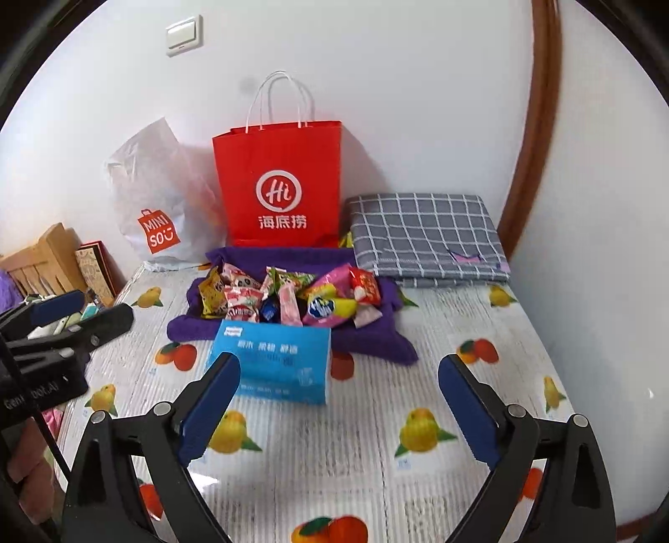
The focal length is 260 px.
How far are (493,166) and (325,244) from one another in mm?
458

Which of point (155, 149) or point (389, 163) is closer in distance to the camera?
point (155, 149)

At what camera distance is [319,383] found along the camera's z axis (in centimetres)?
27.4

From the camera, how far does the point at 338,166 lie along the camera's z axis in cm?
41.1

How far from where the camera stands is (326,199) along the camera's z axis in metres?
0.45

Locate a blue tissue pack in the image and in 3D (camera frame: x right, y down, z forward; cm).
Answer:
(272, 359), at (-8.1, 9.0, 28.9)

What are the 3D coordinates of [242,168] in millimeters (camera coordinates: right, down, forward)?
(-171, -204, 396)

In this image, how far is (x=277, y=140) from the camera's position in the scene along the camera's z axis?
370mm

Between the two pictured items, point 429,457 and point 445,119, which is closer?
point 429,457

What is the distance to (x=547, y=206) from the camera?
451 millimetres

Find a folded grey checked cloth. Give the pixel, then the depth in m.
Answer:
[422,234], 0.518 m

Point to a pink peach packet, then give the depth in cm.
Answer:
[289, 307], 36.2 cm

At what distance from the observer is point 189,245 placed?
1.500ft

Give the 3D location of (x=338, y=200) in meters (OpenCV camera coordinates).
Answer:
(-0.003, -0.153, 0.455)

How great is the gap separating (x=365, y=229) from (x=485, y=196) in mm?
353

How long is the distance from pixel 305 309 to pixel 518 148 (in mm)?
630

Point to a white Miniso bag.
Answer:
[158, 200]

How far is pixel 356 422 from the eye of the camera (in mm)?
288

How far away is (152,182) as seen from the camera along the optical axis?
34.2cm

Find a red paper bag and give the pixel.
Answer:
(278, 183)

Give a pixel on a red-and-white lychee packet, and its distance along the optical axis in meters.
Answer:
[243, 303], 0.371 meters

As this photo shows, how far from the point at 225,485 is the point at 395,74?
711mm

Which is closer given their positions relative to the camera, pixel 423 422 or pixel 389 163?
pixel 423 422
